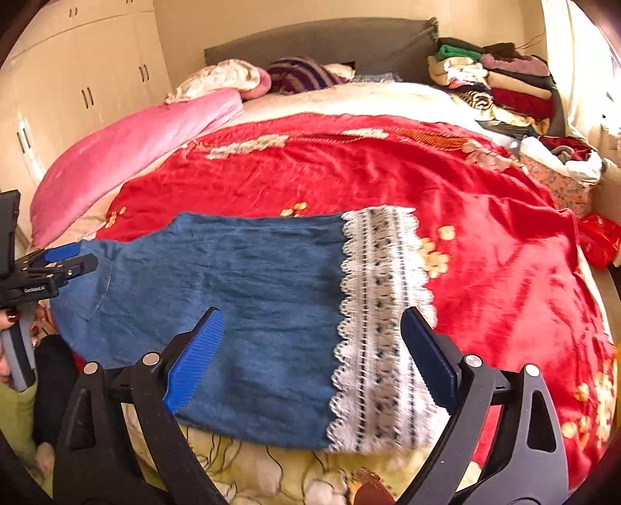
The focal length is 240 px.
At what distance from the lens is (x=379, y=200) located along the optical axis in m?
0.279

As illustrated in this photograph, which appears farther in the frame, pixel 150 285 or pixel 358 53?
pixel 358 53

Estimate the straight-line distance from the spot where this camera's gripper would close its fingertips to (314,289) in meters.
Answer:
0.068

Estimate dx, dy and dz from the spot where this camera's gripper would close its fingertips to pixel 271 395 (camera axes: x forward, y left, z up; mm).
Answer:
(8, 27, -62)

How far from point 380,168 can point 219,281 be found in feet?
0.900

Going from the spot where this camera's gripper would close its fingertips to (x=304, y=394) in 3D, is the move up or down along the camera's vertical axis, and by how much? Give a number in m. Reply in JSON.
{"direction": "down", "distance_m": 0.058}

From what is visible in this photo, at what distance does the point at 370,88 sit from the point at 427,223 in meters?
1.295

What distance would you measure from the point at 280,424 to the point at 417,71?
2.143 meters

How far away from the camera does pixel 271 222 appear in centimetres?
26.4

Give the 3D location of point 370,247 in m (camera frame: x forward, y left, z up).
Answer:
(0.203, -0.052, 0.001)

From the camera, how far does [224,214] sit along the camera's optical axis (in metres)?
0.312

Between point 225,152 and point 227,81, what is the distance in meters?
0.926

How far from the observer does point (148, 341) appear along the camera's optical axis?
17.4cm

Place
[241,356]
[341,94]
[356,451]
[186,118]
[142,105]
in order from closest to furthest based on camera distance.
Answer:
[356,451]
[241,356]
[186,118]
[341,94]
[142,105]

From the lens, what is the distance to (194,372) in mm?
78

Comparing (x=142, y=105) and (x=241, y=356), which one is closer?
(x=241, y=356)

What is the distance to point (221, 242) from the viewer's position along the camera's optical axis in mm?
247

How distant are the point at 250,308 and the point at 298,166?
0.269 meters

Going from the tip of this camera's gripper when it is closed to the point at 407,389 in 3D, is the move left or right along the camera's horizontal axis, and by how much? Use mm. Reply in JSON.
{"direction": "right", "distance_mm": 55}

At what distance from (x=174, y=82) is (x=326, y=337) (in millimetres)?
3294

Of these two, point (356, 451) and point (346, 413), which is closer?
point (356, 451)

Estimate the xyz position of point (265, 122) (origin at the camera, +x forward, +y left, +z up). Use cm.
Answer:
(63.1, 13.3, 37.1)

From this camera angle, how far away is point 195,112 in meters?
0.764

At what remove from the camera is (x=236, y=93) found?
96.2 centimetres

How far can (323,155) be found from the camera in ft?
1.316

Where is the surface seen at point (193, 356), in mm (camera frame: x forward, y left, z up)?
(81, 46, -43)

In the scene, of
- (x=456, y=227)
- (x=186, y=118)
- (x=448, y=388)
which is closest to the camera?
(x=448, y=388)
